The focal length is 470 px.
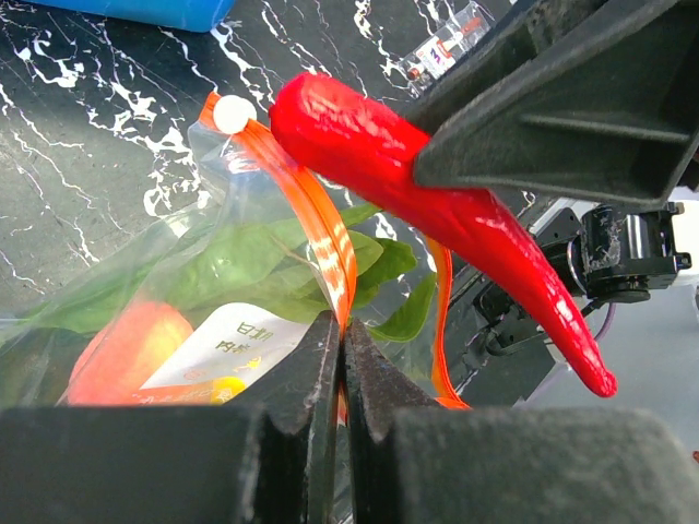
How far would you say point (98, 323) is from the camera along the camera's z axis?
313mm

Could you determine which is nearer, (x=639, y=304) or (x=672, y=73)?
(x=672, y=73)

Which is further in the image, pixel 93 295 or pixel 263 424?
pixel 93 295

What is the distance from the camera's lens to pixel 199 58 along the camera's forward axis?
0.394 m

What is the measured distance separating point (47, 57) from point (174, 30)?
0.326 feet

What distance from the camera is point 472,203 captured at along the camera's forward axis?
0.547 ft

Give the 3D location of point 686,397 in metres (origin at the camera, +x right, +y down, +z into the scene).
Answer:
(0.436, 0.176, 0.604)

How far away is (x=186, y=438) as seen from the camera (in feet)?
0.111

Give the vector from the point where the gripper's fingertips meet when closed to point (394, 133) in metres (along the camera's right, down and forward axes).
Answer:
(0.017, -0.061, 0.002)

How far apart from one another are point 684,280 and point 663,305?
0.286 meters

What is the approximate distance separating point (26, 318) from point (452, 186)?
0.940 ft

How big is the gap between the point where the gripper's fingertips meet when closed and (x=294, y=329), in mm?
18

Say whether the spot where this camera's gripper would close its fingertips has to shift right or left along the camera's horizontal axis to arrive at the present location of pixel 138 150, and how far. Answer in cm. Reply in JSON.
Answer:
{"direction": "left", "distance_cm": 15.7}

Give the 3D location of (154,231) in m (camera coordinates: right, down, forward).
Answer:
(-0.141, -0.022, 0.340)

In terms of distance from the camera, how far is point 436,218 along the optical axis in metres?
0.168

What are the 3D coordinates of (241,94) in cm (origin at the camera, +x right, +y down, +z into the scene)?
(-9.2, -14.3, 40.4)

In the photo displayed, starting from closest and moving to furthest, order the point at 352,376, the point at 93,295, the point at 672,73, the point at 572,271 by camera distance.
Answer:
the point at 352,376 < the point at 672,73 < the point at 93,295 < the point at 572,271

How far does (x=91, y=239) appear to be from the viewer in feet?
1.069

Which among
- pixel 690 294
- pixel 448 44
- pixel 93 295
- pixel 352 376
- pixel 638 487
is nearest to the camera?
pixel 638 487

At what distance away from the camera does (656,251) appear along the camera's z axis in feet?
1.250

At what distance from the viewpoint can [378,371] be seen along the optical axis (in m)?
0.098

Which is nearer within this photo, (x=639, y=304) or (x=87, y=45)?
(x=87, y=45)

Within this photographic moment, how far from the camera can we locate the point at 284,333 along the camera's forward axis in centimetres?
15.7

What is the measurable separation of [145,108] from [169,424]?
1.255 ft

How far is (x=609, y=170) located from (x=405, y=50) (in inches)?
15.94

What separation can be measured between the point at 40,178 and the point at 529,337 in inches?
17.69

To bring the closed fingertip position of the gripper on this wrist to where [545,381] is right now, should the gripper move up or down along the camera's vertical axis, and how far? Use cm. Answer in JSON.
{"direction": "down", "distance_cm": 10.6}
